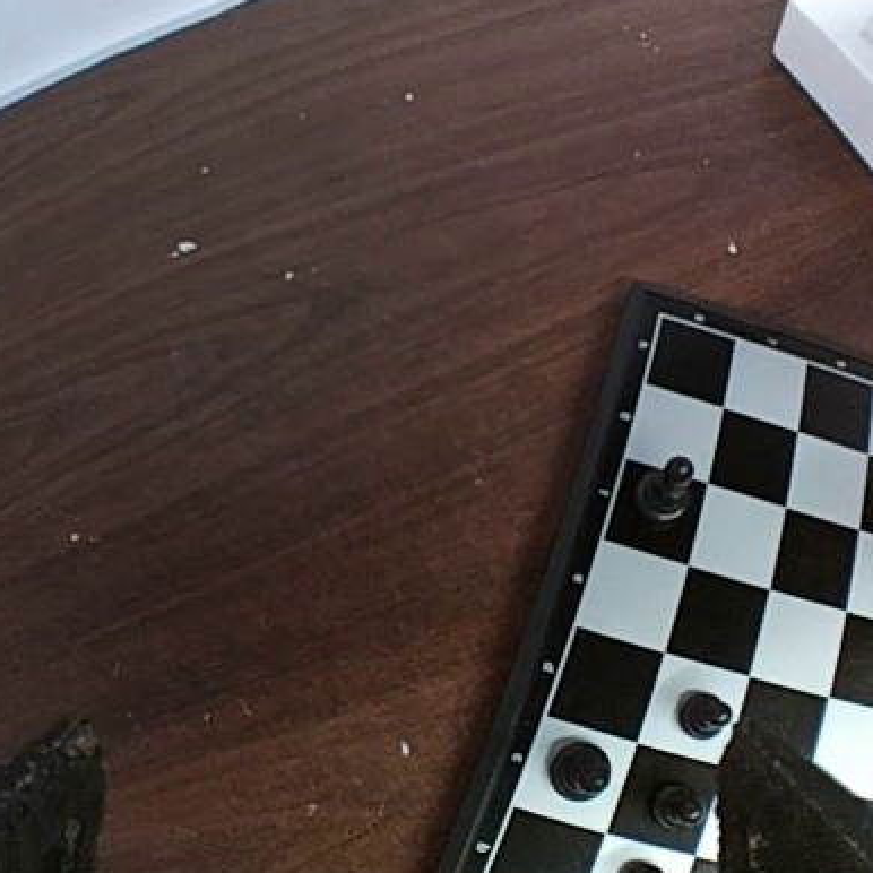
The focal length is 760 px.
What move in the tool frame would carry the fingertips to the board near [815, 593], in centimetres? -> Shift 14.2 cm right, 7.9 cm down and 12.1 cm forward.
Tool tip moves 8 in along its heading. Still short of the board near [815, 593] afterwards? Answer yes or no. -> no
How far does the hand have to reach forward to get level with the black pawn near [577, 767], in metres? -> Around 0.083 m to go.
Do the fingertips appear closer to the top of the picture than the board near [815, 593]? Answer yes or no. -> No.
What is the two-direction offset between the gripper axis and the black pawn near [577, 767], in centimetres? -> Go 5.3 cm right and 11.5 cm down.
